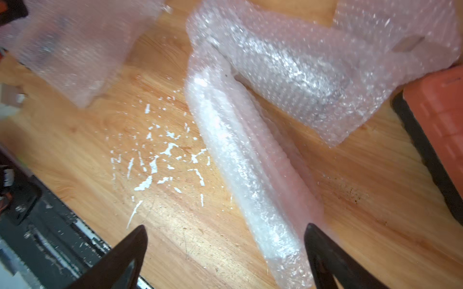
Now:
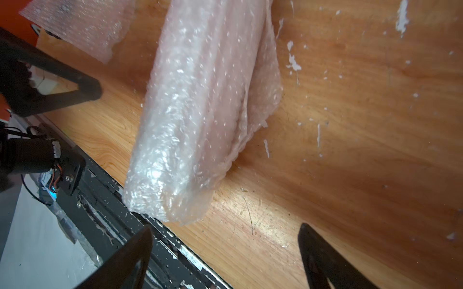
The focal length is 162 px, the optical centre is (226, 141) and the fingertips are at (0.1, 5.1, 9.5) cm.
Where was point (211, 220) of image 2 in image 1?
[157, 250]
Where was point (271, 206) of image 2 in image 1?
[200, 239]
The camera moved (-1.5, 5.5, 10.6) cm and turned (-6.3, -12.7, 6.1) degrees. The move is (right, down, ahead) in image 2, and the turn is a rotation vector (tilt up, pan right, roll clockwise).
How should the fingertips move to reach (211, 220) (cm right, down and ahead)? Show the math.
In image 1: (157, 250)
Lens distortion: small
Without the rotation = (157, 250) rotated by (6.3, 12.7, -6.1) degrees = (209, 225)
Disparity in y = 225 - 220 = 5 px, too small to triangulate
Depth ~ 19.5 cm
Right of the camera ~ -1.8 cm
Down from the camera ~ 9.0 cm
Offset = (right, down, depth) - fingertips = (-1.8, 9.0, 19.5) - (0.1, 5.1, 9.5) = (-1.9, 3.9, 10.0) cm
Between the fingers? no
